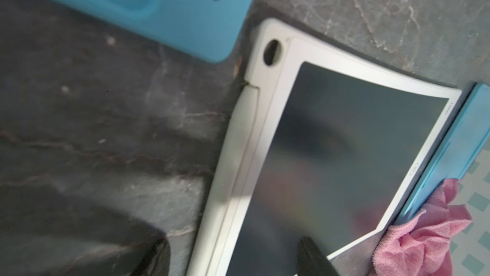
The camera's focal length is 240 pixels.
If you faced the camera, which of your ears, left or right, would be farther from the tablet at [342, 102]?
right
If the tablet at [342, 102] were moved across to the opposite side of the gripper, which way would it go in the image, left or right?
left
